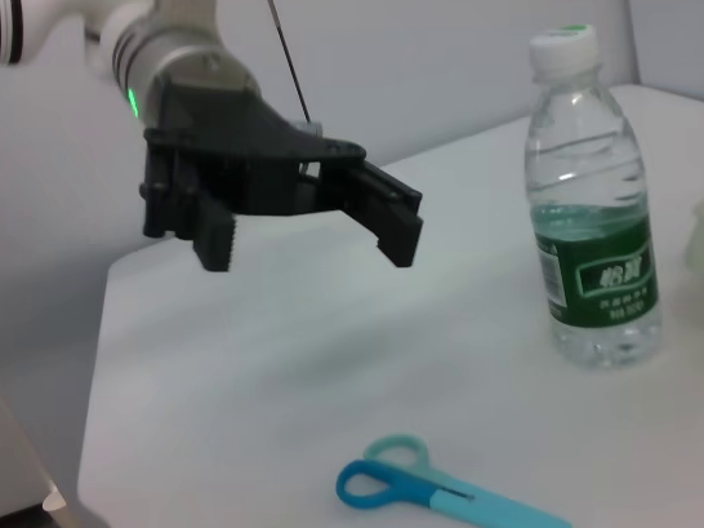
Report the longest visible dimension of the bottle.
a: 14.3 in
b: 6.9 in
b: 6.9 in

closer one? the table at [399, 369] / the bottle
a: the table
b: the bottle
b: the bottle

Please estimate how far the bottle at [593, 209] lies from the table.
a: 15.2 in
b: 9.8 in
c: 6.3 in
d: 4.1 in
c: 6.3 in

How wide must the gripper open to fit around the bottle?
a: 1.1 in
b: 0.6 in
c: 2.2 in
c: 2.2 in

